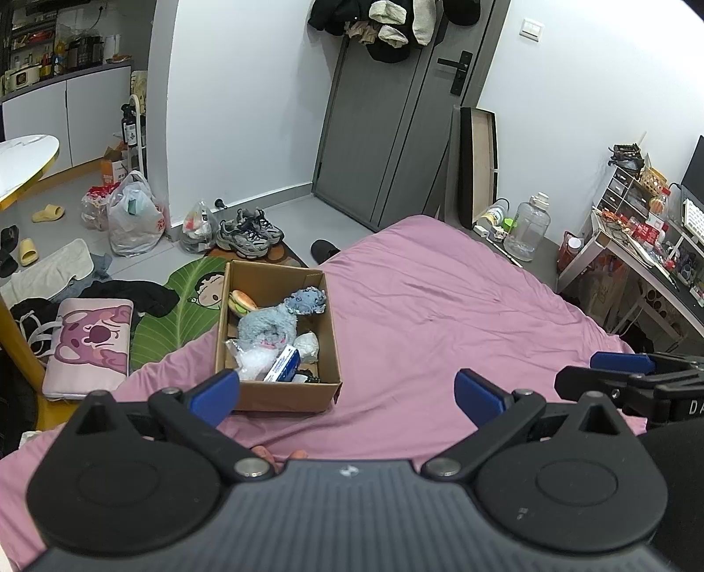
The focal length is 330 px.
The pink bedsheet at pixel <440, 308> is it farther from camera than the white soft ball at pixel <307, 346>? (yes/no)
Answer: yes
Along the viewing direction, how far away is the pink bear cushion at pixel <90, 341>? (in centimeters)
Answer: 76.1 cm
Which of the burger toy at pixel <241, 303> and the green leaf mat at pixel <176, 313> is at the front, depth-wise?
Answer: the burger toy
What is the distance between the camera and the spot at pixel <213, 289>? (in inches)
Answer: 46.5 in
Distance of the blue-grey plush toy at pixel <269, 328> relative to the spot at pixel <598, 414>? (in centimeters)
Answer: 42.7 cm
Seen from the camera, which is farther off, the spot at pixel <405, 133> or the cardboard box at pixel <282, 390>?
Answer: the spot at pixel <405, 133>
